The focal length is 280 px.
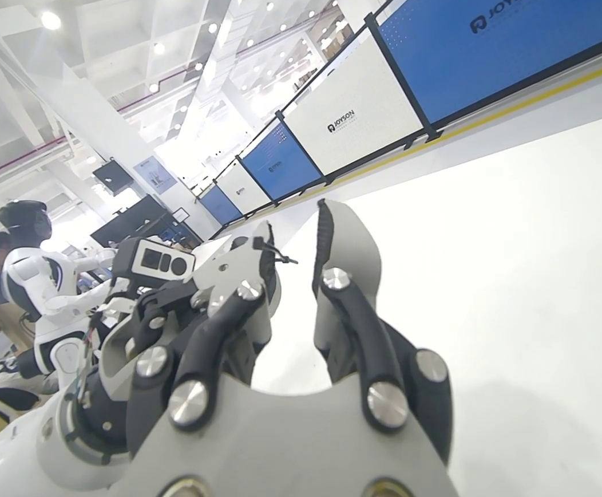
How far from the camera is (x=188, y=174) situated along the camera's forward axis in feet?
21.077

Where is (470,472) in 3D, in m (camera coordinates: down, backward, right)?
(0.132, -0.164, 0.101)

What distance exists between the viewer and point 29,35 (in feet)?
11.543

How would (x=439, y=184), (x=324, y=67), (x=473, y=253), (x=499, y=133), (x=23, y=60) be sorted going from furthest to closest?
(x=23, y=60) > (x=324, y=67) > (x=499, y=133) > (x=439, y=184) > (x=473, y=253)

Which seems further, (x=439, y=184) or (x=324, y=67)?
(x=324, y=67)

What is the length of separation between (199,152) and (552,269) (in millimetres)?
7392

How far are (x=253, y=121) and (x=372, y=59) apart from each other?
222.44 inches

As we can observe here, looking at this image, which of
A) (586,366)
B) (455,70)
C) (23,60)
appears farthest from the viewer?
(23,60)

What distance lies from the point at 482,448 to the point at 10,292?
66.95 inches

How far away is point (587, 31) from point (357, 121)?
4.894 ft

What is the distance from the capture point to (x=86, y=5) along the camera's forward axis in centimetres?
401.0

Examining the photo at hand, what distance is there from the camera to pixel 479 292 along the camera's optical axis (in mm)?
244

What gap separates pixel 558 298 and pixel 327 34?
919.6cm

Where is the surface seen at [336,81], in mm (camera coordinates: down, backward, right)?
(-1536, -2235, 336)

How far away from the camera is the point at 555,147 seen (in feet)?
1.012

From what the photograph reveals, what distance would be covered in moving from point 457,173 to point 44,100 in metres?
6.186

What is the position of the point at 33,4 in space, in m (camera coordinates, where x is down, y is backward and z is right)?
(-3.678, -3.459, -4.044)

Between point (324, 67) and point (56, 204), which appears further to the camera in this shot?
point (56, 204)

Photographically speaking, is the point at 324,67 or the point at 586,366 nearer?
the point at 586,366

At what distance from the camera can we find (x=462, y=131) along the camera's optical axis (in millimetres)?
1866

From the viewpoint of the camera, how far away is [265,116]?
22.950 feet

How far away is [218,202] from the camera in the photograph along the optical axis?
456.0cm

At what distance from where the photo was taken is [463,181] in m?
0.381
